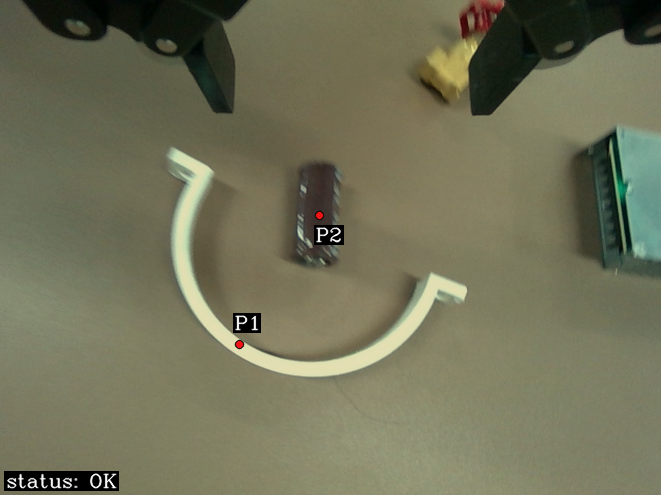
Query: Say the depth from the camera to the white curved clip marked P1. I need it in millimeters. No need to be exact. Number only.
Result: 217
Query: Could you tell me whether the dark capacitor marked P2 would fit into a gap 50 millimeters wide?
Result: yes
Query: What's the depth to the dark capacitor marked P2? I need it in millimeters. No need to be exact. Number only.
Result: 242
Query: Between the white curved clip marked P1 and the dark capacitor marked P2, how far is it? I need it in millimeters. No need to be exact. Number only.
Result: 88
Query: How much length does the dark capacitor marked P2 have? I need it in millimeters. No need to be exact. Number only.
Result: 66
